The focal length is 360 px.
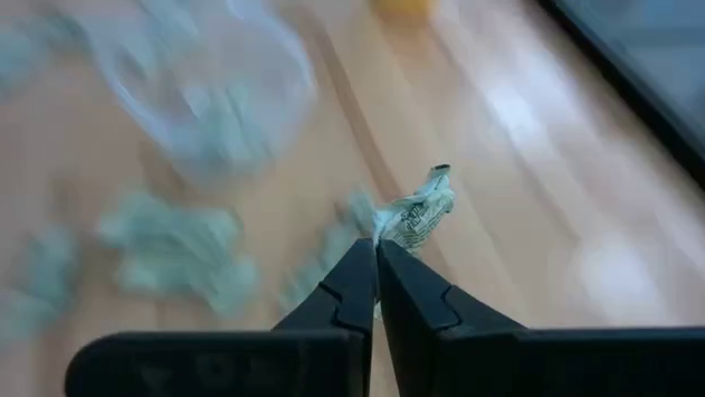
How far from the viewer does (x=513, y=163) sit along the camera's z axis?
0.24m

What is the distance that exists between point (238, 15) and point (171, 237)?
18.8cm

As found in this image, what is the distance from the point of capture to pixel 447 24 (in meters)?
0.32

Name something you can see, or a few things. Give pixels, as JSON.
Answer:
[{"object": "sachet", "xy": [424, 205]}]

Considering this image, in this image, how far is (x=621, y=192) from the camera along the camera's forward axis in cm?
25.0

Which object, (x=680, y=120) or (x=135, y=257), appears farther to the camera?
(x=680, y=120)

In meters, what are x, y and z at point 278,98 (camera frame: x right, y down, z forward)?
(-0.048, -0.064, 0.235)

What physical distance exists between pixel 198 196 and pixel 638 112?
340mm

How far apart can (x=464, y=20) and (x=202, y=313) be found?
0.32 m

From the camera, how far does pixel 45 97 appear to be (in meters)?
0.20

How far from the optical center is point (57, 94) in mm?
204

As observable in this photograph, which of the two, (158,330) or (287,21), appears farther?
(287,21)

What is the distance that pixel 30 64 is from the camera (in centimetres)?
20.9

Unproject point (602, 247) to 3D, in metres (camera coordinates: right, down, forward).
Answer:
(0.153, 0.030, 0.222)

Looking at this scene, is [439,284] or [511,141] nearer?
[439,284]

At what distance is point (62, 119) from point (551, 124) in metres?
0.32

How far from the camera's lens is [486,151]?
0.806ft

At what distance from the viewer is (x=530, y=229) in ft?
0.72
